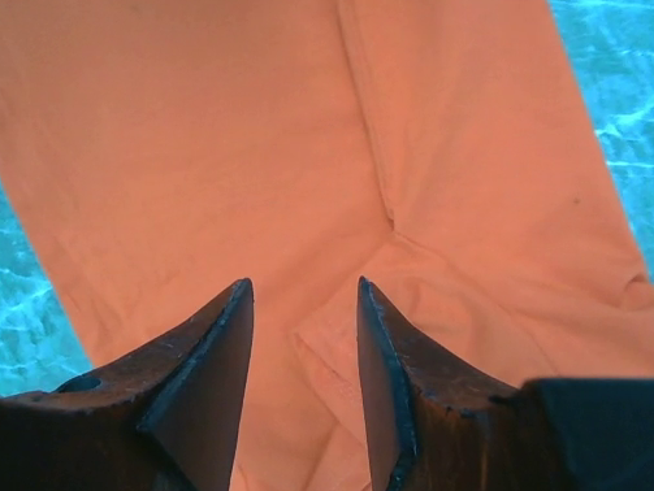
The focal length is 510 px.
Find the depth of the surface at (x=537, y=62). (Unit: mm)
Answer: 273mm
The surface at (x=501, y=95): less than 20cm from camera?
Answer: nope
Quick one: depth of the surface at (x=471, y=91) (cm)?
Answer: 27.4cm
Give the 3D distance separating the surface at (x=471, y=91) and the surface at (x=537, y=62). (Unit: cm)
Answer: 3.9cm
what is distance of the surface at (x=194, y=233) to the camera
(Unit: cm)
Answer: 29.5cm
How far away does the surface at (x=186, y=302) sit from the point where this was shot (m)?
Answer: 0.298m
